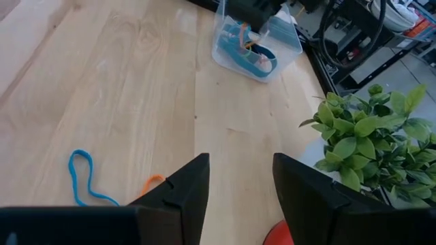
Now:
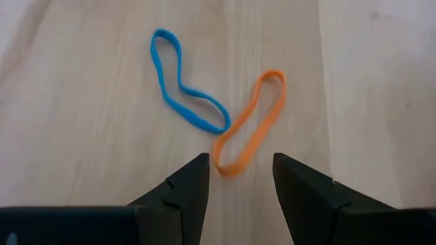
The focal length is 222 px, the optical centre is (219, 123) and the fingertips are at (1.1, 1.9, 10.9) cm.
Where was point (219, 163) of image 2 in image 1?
out of view
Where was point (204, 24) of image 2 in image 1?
[112, 141]
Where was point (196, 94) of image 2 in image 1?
[101, 196]
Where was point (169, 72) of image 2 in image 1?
[81, 181]
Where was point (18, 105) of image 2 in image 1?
out of view
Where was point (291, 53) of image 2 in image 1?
[172, 159]
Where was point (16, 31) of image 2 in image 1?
out of view
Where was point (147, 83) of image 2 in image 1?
[63, 190]
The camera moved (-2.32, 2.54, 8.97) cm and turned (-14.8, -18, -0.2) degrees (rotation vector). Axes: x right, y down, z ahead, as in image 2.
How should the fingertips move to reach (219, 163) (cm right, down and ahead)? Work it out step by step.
Match in image 1: out of view, so can't triangulate
Estimated depth ≈ 11.9 cm
Right of the camera = (x - centre x) · depth / focal length = (219 - 219) · 11.9 / 222 = 0.0 cm
Down from the camera = (y - centre y) · depth / focal length = (163 - 123) · 11.9 / 222 = 2.1 cm
Offset = (right, down, depth) - fingertips = (0.0, 2.1, 11.9) - (1.1, 1.9, 10.9) = (-1.1, 0.2, 1.0) cm
Would closing now pinch that exact spot? maybe
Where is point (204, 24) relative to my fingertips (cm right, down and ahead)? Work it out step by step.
Match in image 1: (112, 141)
Lens distortion: small
Without the rotation = (112, 141) rotated by (14.8, 18, 0.2) degrees = (188, 83)
Parallax in y = 83 - 24 = 59 px
Pixels from centre = 83 - 123 = -40 px
Depth = (focal length · move down - pixels from centre · move ahead) / parallax = (222 · 2.54 - (-40) · 8.97) / 59 = (563.88 - (-358.8)) / 59 = 922.68 / 59 = 15.6 cm
Right of the camera ≈ -1.1 cm
Down from the camera ≈ -7.1 cm
Offset = (right, down, depth) - fingertips = (-1.1, -7.1, 15.6) - (1.1, 1.9, 10.9) = (-2.2, -9.0, 4.7) cm
Would closing now pinch that exact spot? no
